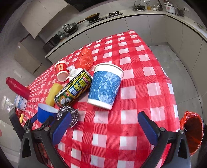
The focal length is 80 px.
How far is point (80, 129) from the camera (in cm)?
18.0
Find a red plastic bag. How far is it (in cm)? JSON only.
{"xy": [86, 59], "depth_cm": 25.4}
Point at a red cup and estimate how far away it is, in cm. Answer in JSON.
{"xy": [61, 70], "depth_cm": 28.2}
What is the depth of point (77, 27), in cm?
136.2
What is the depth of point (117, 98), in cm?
18.3
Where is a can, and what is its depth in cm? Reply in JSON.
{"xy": [73, 87], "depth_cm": 19.8}
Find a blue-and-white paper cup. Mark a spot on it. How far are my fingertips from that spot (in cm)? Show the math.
Where the fingertips would meet: at (104, 110), depth ≈ 12.9 cm
Blue-and-white paper cup: at (104, 86), depth ≈ 14.7 cm
Forward = object depth - fingertip depth = 14.7 - 12.9 = 1.8 cm
Right of the fingertips ≈ 0.0 cm
Down from the fingertips ≈ -4.0 cm
Distance = √(forward² + right² + down²) = √(1.8² + 0.0² + (-4.0)²) = 4.4 cm
